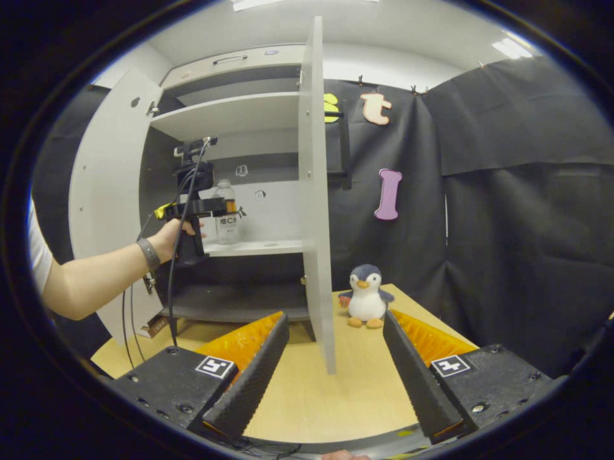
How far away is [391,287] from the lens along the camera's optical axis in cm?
95.0

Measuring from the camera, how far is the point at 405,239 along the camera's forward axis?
3.246 feet

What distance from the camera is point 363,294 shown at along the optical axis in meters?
0.616

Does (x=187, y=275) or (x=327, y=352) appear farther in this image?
(x=187, y=275)

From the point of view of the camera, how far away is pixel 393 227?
986mm

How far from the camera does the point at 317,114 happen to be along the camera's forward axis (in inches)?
8.18

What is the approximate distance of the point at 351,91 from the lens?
913 mm

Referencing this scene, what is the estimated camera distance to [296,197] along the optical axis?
0.733 m

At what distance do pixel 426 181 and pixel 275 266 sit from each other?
2.948 feet

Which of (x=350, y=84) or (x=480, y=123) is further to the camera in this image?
(x=350, y=84)

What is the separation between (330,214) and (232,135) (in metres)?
0.611

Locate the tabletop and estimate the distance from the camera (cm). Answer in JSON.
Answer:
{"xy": [356, 377], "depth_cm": 38.4}

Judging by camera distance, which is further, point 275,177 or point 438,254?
point 438,254

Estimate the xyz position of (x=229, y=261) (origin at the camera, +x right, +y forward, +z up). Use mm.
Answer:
(-328, 806, -147)

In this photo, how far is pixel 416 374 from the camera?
63 millimetres

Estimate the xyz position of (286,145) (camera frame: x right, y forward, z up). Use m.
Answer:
(-0.084, 0.694, 0.353)

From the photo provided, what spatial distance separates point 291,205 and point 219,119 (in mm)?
433

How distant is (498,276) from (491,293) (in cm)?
11.1

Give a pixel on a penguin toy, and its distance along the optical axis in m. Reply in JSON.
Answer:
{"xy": [364, 297], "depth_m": 0.616}
